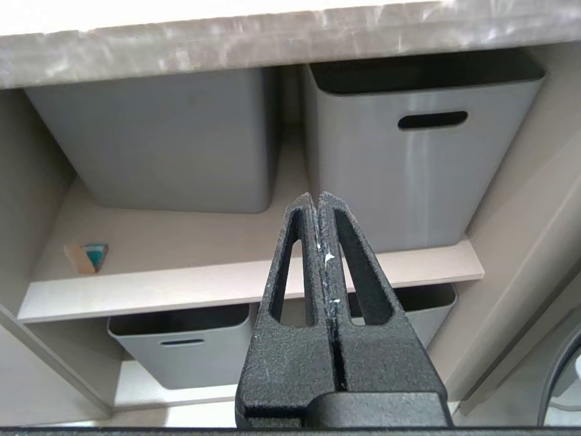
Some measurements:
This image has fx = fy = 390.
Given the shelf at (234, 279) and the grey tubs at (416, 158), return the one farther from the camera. Seen from the camera, of the shelf at (234, 279) and the grey tubs at (416, 158) the further one is the shelf.
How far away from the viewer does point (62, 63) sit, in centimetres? In camera coordinates, point (62, 63) has a depth of 25.2 centimetres.
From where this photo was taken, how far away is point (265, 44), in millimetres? Point (265, 44) lies at roughly 254 millimetres from the camera.
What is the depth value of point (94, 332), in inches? Along the camera's viewing axis, point (94, 332) is 30.4 inches out.
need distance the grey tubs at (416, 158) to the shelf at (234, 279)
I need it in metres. The segment joining the grey tubs at (416, 158) and the shelf at (234, 279) has a length of 0.321 metres.
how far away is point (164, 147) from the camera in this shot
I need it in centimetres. Along the camera's viewing axis, point (164, 147) is 57.1 centimetres out.
